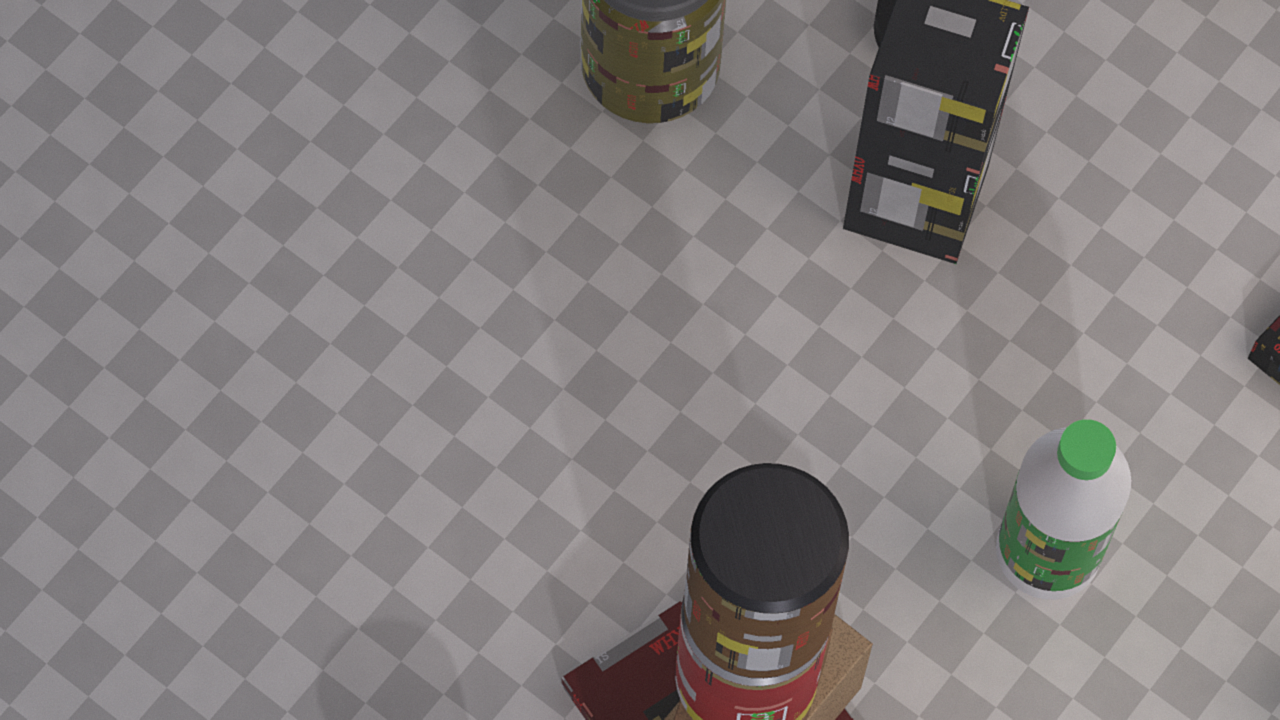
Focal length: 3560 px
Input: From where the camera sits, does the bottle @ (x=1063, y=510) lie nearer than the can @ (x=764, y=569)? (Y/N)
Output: N
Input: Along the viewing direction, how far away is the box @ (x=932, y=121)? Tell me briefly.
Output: Estimated at 1.96 m.
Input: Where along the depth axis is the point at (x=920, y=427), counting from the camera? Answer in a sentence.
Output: It's about 2.08 m away.
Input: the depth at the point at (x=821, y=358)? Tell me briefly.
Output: 2.09 m, roughly.
